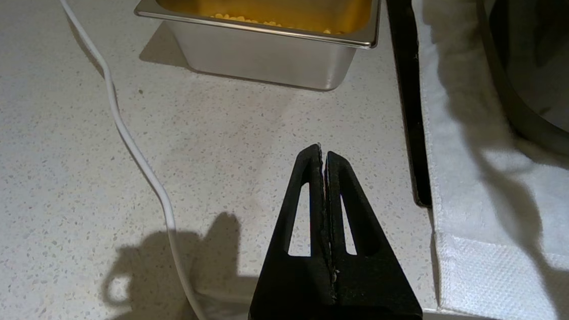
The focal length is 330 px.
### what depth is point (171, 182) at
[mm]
The depth is 328 mm.

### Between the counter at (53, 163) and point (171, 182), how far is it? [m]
About 0.125 m, straight-line.

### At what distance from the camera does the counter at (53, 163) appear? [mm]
It's 335 mm away.

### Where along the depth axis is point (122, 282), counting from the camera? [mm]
Estimated at 271 mm.

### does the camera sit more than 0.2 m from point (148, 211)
Yes.

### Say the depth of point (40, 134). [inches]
14.0 in from the camera.

